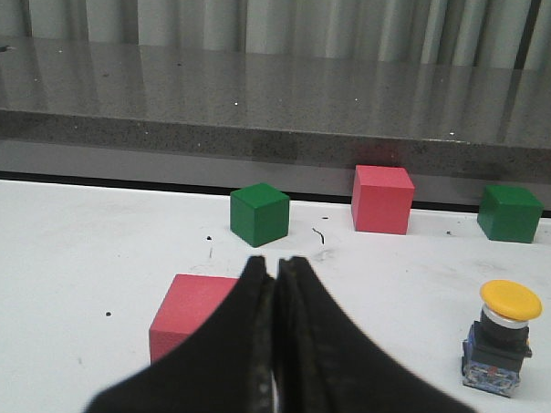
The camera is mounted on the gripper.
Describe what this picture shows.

A dark gripper reaches over a white surface holding red and green blocks and a small dark object with a yellow-orange top, with a grey ledge behind.

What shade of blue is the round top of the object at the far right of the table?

It's yellow-orange, not blue.

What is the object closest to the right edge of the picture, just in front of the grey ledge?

A green block

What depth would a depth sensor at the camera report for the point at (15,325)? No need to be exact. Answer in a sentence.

Relative to the camera, the point at (15,325) sits at a depth of 362 mm.

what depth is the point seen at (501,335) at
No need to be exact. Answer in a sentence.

The depth of the point seen at (501,335) is 307 mm.

